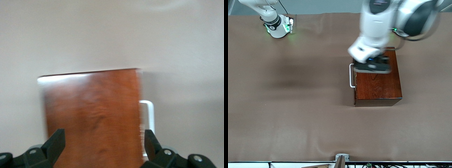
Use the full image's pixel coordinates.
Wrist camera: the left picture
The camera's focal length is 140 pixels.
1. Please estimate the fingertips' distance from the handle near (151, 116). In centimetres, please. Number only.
41.9
